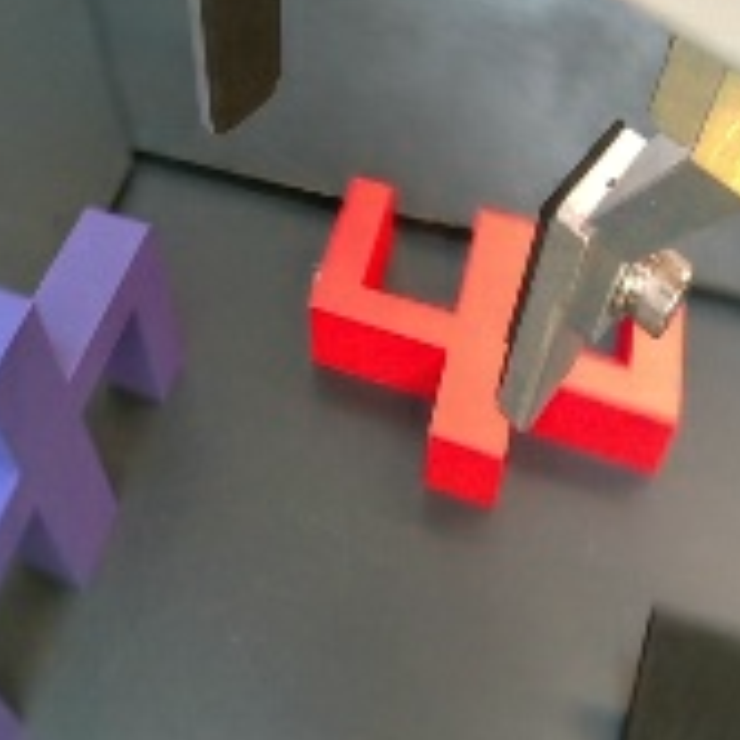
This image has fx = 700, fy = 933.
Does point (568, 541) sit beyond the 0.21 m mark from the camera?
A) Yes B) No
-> A
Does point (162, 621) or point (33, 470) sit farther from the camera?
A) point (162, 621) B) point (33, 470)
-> A
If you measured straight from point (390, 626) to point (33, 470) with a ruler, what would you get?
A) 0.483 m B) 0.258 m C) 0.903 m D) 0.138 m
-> D
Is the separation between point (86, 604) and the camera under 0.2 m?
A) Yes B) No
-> B
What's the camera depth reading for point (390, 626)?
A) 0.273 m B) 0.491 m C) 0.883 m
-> A
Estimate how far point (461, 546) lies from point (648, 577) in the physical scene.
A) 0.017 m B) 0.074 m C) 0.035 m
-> B
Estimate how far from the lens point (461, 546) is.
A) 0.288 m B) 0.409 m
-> A
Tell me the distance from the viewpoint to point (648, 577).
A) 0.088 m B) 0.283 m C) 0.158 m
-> B
